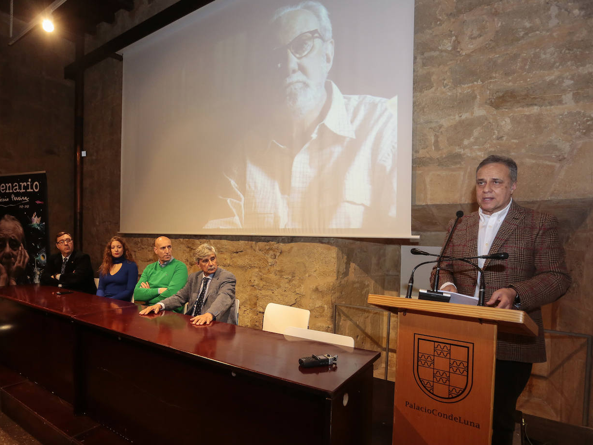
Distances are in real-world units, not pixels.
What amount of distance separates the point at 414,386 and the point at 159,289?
2722 millimetres

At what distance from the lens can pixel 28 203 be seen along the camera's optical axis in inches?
201

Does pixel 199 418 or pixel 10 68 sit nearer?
pixel 199 418

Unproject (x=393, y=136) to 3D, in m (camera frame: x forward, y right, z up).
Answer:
(3.13, 0.81, 0.72)

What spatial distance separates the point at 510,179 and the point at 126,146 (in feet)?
17.6

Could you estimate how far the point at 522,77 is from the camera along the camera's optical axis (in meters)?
2.65

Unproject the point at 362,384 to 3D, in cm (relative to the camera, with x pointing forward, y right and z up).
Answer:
(172, 30, -74)

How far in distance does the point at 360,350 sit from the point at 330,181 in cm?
180

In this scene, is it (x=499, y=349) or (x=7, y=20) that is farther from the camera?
(x=7, y=20)

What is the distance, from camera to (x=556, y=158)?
255 centimetres

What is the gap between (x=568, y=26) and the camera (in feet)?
8.22

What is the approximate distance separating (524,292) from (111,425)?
239cm

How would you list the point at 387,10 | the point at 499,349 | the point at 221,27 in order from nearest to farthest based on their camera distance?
the point at 499,349, the point at 387,10, the point at 221,27

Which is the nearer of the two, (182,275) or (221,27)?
(182,275)

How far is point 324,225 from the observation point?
3505 mm

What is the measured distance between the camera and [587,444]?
2.30m

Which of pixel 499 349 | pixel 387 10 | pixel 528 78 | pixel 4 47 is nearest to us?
pixel 499 349

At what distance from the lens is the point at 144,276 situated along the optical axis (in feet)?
12.4

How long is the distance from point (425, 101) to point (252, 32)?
2186mm

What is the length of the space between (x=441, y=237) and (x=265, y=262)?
6.31ft

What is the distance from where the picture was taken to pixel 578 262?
107 inches

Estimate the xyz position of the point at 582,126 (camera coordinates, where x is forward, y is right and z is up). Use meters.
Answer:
(2.47, 1.87, 0.63)

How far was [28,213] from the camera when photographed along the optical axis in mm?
5102
